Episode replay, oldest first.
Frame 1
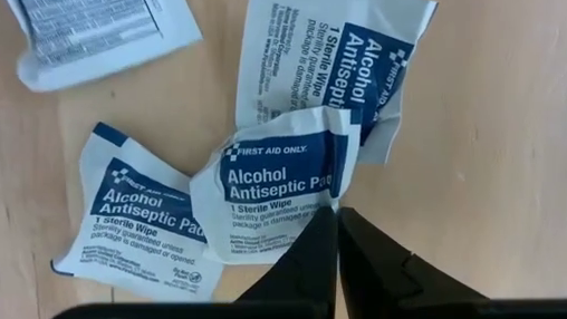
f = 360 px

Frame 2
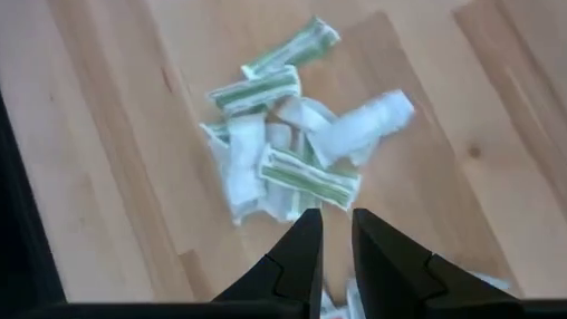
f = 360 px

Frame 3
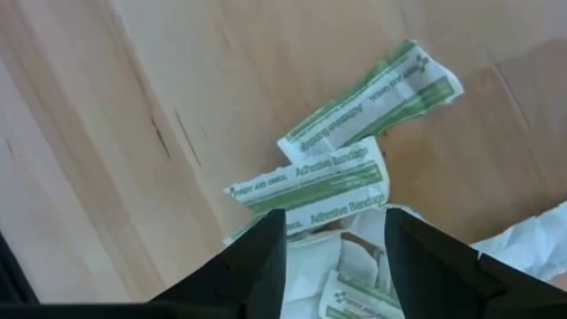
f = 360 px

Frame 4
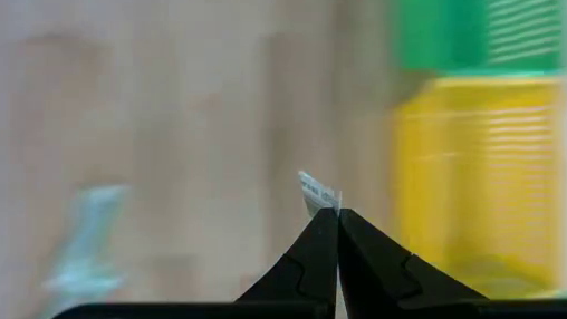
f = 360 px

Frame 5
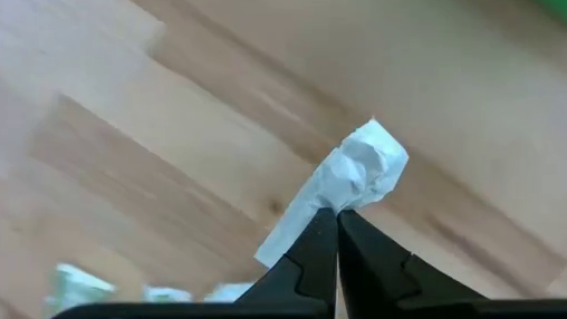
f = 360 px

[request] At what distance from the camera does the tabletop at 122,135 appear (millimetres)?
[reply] 144 mm
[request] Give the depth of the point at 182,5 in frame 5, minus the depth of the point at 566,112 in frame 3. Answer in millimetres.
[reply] 41 mm
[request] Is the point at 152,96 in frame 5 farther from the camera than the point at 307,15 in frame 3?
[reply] Yes
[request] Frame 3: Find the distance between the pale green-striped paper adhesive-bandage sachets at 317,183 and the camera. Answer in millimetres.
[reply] 118 mm
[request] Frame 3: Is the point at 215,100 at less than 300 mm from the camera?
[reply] Yes
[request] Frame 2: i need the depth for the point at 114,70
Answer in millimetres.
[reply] 258 mm
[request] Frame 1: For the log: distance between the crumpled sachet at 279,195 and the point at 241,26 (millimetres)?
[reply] 46 mm
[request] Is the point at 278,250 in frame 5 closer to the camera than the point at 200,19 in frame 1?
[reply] No
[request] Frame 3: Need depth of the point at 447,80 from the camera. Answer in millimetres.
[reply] 104 mm
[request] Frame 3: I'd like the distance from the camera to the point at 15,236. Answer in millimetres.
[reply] 210 mm
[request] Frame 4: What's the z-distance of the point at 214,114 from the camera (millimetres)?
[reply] 225 mm
